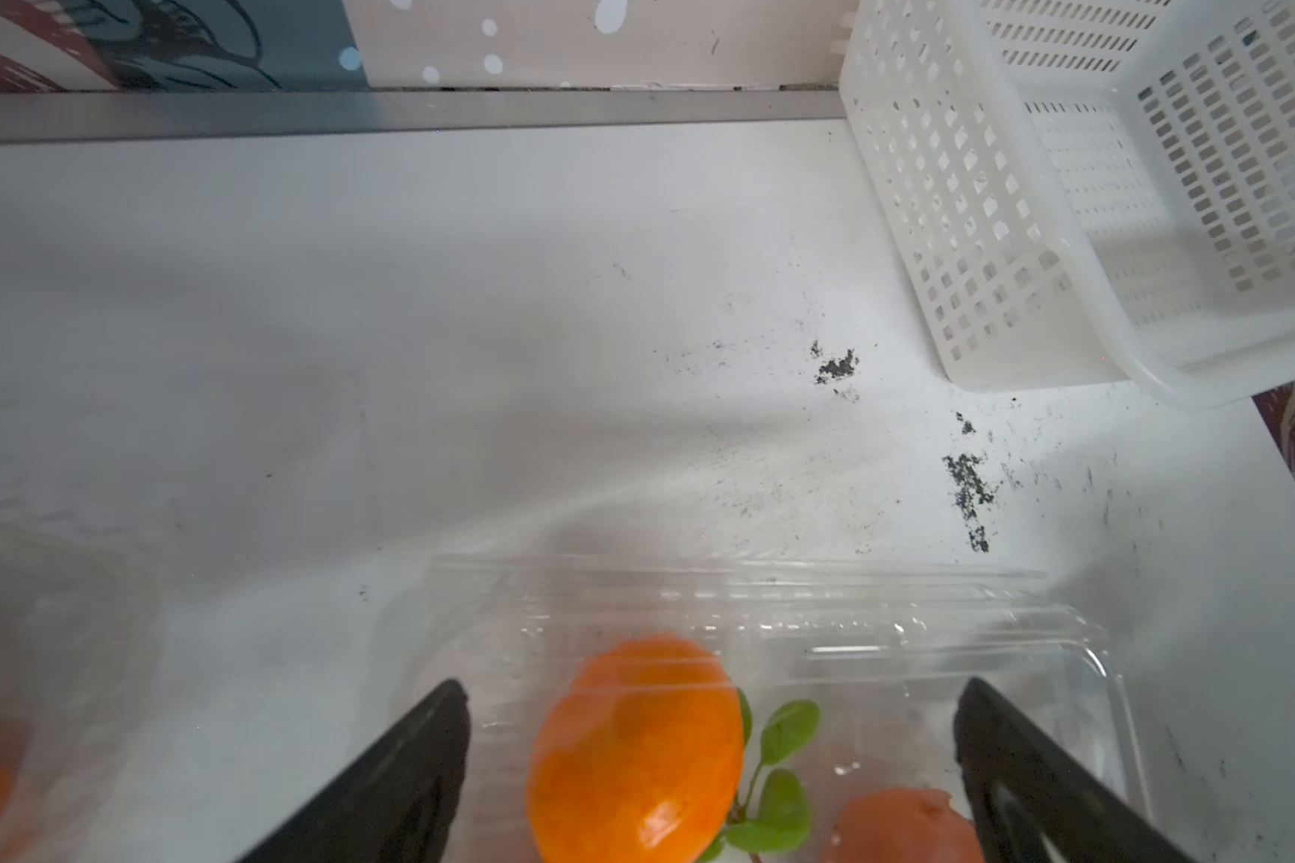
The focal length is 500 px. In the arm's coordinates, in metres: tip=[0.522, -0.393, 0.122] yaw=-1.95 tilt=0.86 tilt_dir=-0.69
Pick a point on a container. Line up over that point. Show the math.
Container: at (873, 641)
Going straight down, the gripper lands at: (645, 670)
Error right in the picture ~ 0.112 m
Error up in the picture ~ 0.003 m
Picture right, in the arm's axes = (cos(yaw), sin(yaw)) = (cos(-1.95), sin(-1.95)) = (-0.370, -0.929)
Picture up, in the arm's axes = (-sin(yaw), cos(yaw)) = (0.929, -0.370)
Move = error right * picture right + error up * picture up = 0.112 * (-0.370, -0.929) + 0.003 * (0.929, -0.370) = (-0.039, -0.105) m
Goal = tip + move = (0.522, -0.393) + (-0.039, -0.105) = (0.483, -0.498) m
Distance to move = sqrt((-0.039)**2 + (-0.105)**2) = 0.112 m
Lined up to begin with (within 0.02 m)? 0.112 >= 0.02, so no
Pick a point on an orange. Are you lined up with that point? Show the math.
Orange: at (634, 775)
Going straight down, the gripper lands at: (645, 670)
Error right in the picture ~ -0.004 m
Error up in the picture ~ -0.022 m
Picture right, in the arm's axes = (cos(yaw), sin(yaw)) = (cos(-1.95), sin(-1.95)) = (-0.370, -0.929)
Picture up, in the arm's axes = (-sin(yaw), cos(yaw)) = (0.929, -0.370)
Move = error right * picture right + error up * picture up = -0.004 * (-0.370, -0.929) + (-0.022) * (0.929, -0.370) = (-0.019, 0.012) m
Goal = tip + move = (0.522, -0.393) + (-0.019, 0.012) = (0.503, -0.381) m
Distance to move = sqrt((-0.019)**2 + 0.012**2) = 0.022 m
Lined up (within 0.02 m)? 0.022 >= 0.02, so no
